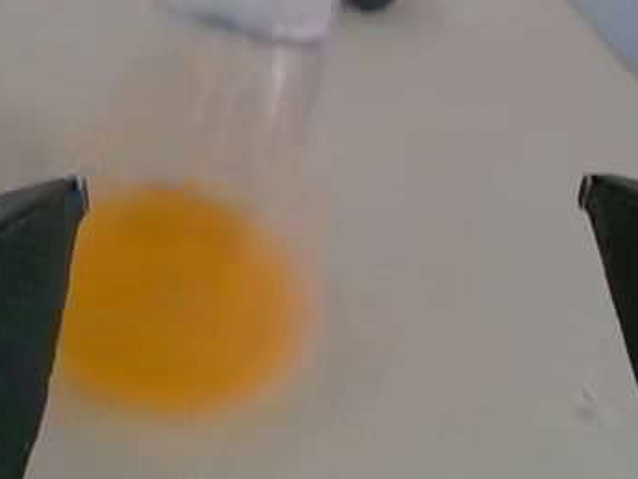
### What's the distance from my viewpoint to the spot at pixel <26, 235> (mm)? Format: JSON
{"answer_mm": 80}

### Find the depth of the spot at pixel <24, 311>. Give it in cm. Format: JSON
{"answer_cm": 7.9}

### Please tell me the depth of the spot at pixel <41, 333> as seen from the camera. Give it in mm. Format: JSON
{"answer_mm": 85}

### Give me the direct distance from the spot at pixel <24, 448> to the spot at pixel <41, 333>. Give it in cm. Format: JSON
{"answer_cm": 1.3}

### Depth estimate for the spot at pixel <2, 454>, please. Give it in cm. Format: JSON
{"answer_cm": 7.4}

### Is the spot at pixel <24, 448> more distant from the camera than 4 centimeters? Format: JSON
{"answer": true}

